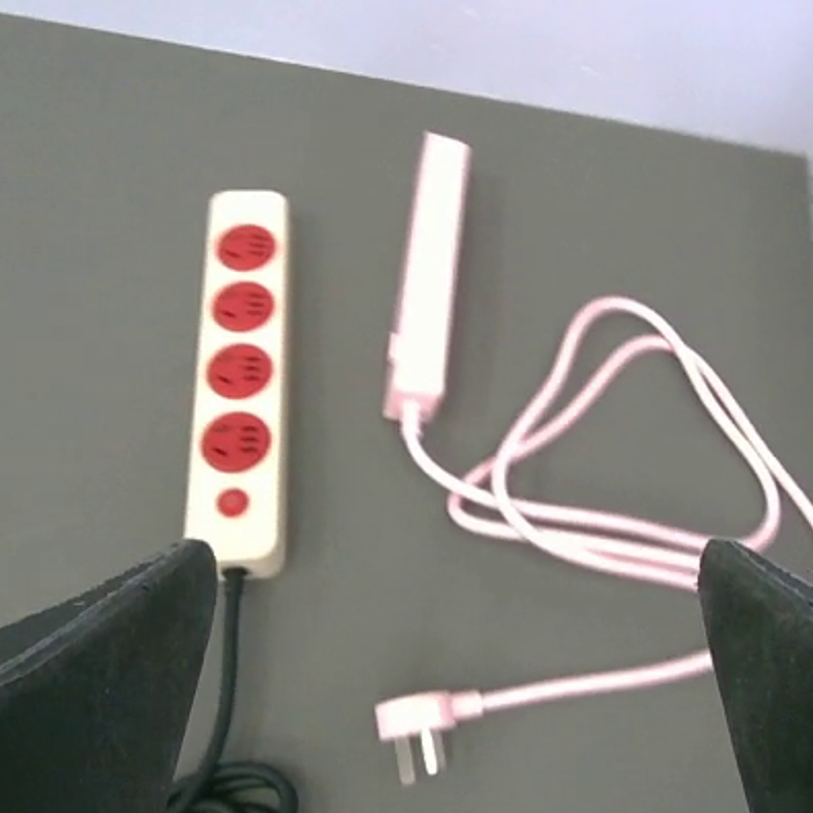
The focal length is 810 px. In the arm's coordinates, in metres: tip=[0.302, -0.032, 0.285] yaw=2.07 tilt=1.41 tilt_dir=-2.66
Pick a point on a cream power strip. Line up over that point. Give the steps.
Cream power strip: at (237, 404)
Spot straight below the gripper: (410, 781)
Error right in the image ≈ -0.103 m
Error up in the image ≈ 0.186 m
Image right, in the arm's axes = (cos(yaw), sin(yaw)) = (cos(2.07), sin(2.07)) = (-0.479, 0.878)
Image up, in the arm's axes = (-sin(yaw), cos(yaw)) = (-0.878, -0.479)
Move = error right · image right + error up · image up = -0.103 · (-0.479, 0.878) + 0.186 · (-0.878, -0.479) = (-0.114, -0.180) m
New position = tip + move = (0.302, -0.032) + (-0.114, -0.180) = (0.188, -0.212) m
Distance to move = √((-0.114)² + (-0.180)²) = 0.213 m
Already lined up (within 0.02 m)? 0.213 ≥ 0.02, so no
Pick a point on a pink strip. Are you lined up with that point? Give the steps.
Pink strip: at (429, 272)
Spot straight below the gripper: (410, 781)
Error right in the image ≈ -0.001 m
Error up in the image ≈ 0.273 m
Image right, in the arm's axes = (cos(yaw), sin(yaw)) = (cos(2.07), sin(2.07)) = (-0.479, 0.878)
Image up, in the arm's axes = (-sin(yaw), cos(yaw)) = (-0.878, -0.479)
Move = error right · image right + error up · image up = -0.001 · (-0.479, 0.878) + 0.273 · (-0.878, -0.479) = (-0.239, -0.132) m
New position = tip + move = (0.302, -0.032) + (-0.239, -0.132) = (0.063, -0.164) m
Distance to move = √((-0.239)² + (-0.132)²) = 0.273 m
Lined up (within 0.02 m)? 0.273 ≥ 0.02, so no
